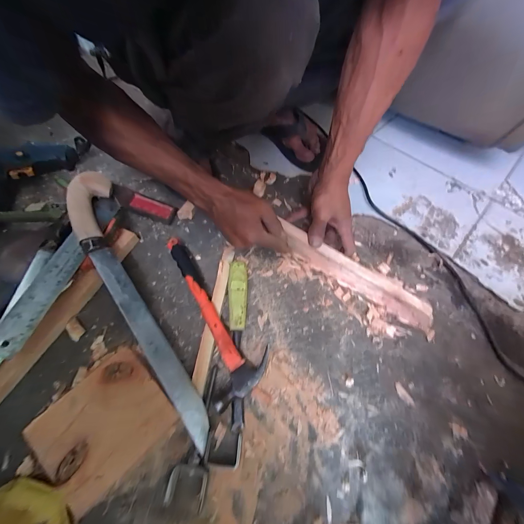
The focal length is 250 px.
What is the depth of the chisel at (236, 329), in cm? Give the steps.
Edge pixels: (237, 258), (237, 429)
Real size: about 25.0 cm
Size in pixels = 429 - 258 = 171 px
Depth = focal length * real size / size in pixels = 250 * 25.0 / 171 = 36.5 cm
